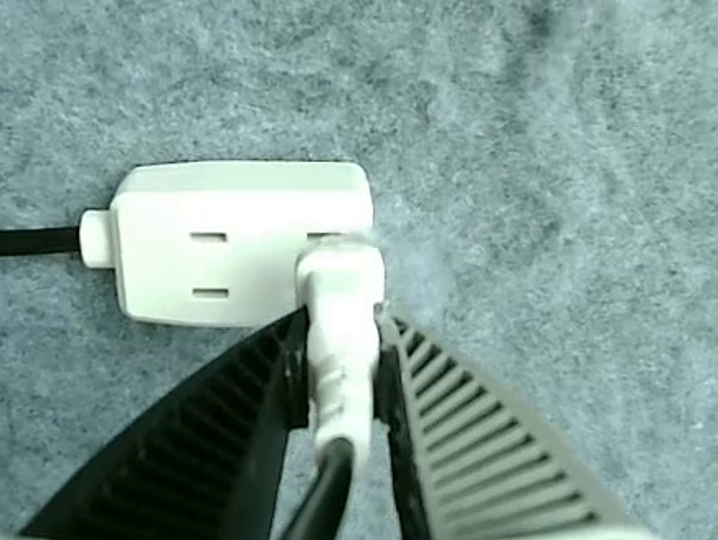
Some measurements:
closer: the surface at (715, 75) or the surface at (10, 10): surface at (10, 10)
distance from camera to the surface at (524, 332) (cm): 18.4
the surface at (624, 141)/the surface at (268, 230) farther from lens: surface at (624, 141)
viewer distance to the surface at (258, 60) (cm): 14.3
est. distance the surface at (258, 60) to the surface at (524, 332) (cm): 9.1
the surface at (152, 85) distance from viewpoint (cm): 14.3
